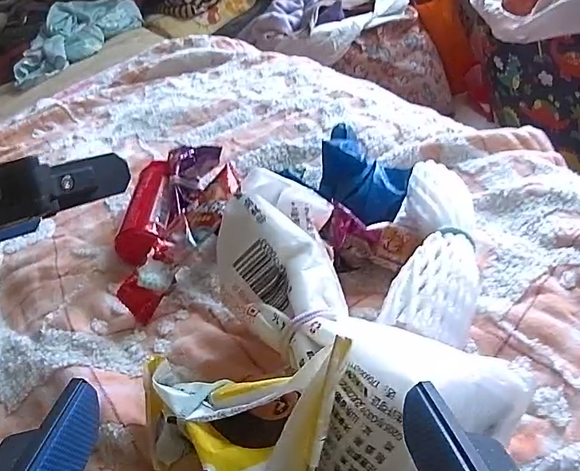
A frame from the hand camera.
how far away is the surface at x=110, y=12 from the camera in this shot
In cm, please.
About 133 cm.
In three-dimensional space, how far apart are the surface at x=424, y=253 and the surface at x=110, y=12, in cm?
About 145 cm.
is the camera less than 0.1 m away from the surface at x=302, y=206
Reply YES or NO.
NO.
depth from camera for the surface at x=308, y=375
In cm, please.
About 14 cm.
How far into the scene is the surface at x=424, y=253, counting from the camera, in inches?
About 8 in.
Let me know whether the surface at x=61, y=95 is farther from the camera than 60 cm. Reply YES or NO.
YES.
